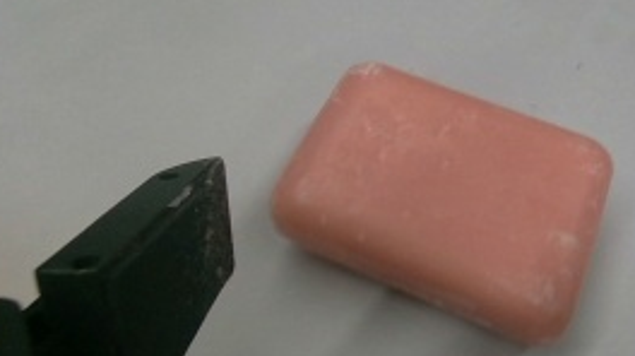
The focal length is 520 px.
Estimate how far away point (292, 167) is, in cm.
13.2
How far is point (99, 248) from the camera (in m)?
0.066
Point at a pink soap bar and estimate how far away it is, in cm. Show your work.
Pixel: (441, 191)
Endpoints: (307, 134), (588, 254)
Span in the image = sqrt((588 - 307)^2 + (254 - 134)^2) = 306 px
Physical span ≈ 7.4 cm
Distance from the camera = focal length * physical span / span in the image = 520 * 7.4 / 306 = 12.6 cm
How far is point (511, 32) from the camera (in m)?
0.190
